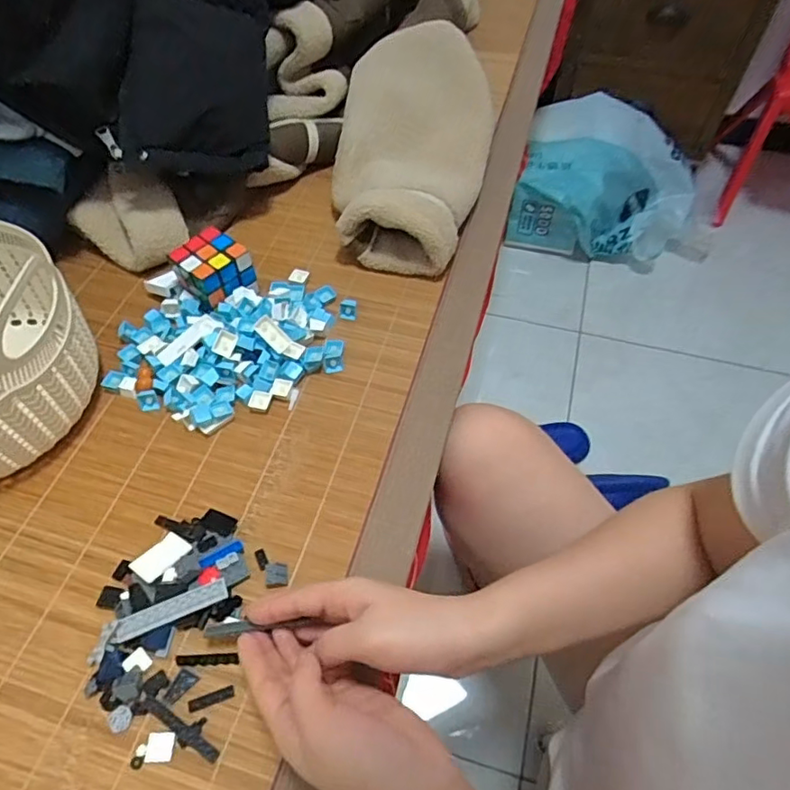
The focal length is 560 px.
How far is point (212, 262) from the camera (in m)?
0.56
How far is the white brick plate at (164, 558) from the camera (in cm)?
43.8
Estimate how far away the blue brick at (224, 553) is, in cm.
44.1
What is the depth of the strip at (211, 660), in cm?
40.7
